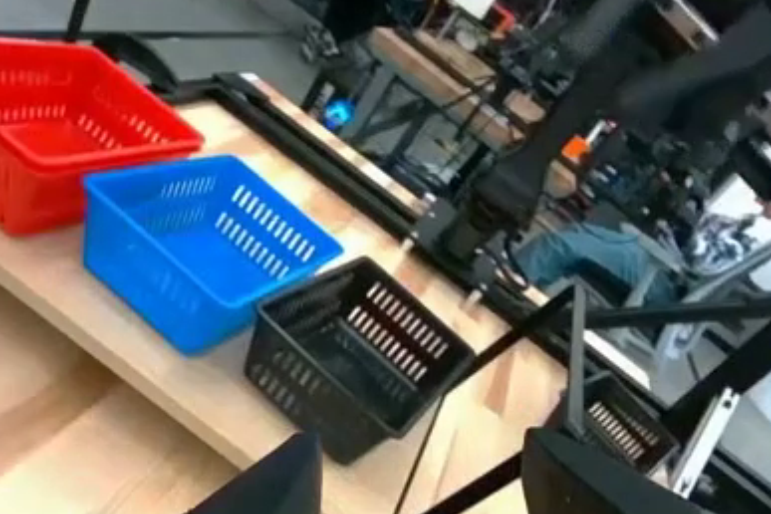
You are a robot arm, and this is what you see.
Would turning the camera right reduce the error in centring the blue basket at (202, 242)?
no

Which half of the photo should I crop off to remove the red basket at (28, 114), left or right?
left

